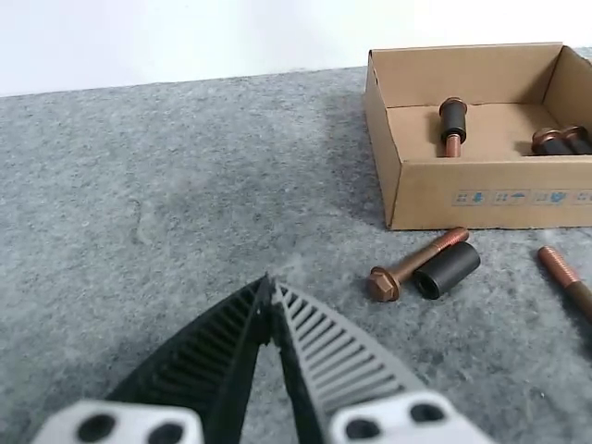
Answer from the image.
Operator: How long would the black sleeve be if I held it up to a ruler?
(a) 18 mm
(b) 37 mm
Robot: (b)
